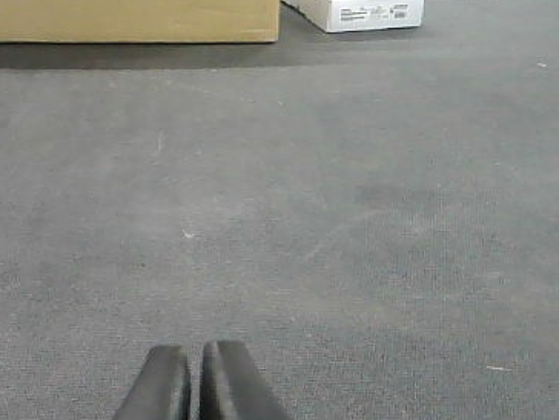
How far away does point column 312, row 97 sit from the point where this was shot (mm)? Around 799 millimetres.
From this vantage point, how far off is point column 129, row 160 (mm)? 631 millimetres, roughly.
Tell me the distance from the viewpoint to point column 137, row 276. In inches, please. Roughly 18.2 inches.
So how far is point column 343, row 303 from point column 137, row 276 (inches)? Somewhere around 5.0 inches.
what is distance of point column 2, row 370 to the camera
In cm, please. 37.5 centimetres.
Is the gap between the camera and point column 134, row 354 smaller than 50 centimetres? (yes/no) Yes.
